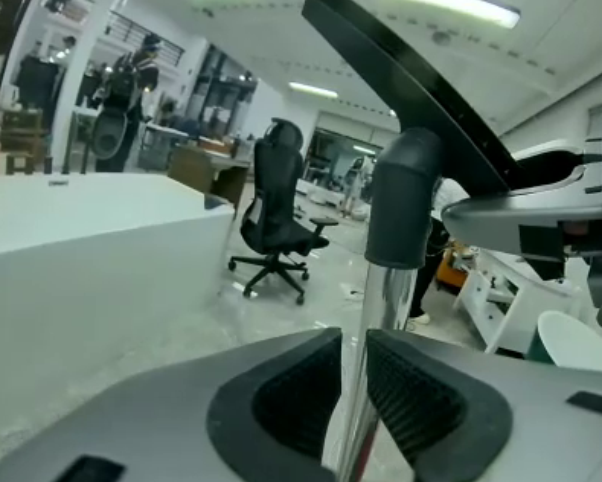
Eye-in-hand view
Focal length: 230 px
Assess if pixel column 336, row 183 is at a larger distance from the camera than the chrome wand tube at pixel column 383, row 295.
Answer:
Yes
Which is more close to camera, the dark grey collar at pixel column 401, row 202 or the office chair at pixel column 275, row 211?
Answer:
dark grey collar
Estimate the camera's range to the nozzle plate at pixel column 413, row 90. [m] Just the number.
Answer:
0.11
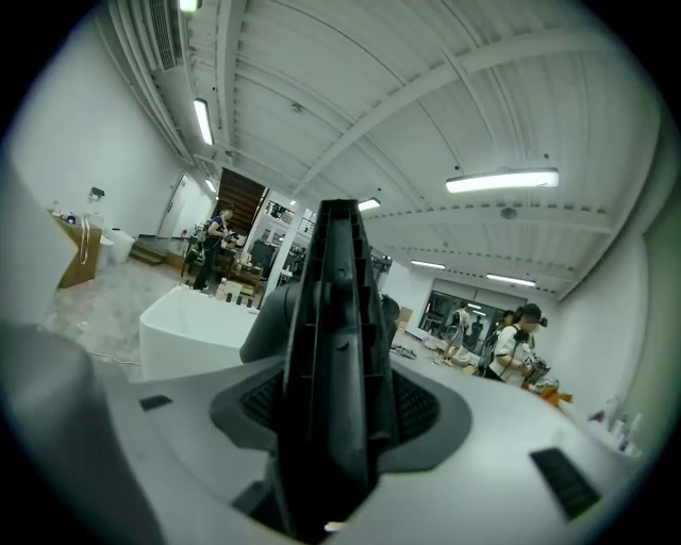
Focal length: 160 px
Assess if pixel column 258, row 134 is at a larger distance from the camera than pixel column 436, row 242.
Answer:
No
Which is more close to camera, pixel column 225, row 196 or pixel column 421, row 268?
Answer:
pixel column 225, row 196
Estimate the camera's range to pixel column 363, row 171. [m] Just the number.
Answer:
2.34
